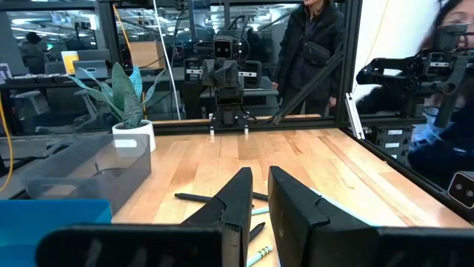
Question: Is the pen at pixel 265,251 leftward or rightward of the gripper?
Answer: For alignment with the pen at pixel 265,251, the direction of travel is right.

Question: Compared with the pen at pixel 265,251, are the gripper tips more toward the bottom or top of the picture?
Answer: The gripper tips are closer to the top edge than the pen at pixel 265,251.

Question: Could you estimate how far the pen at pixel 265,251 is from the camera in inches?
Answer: The pen at pixel 265,251 has a depth from the camera of 12.0 in.

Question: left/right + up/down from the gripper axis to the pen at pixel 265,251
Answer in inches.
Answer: To line the gripper up with the pen at pixel 265,251 in its own frame, it should move 0.9 in right and 7.4 in down.

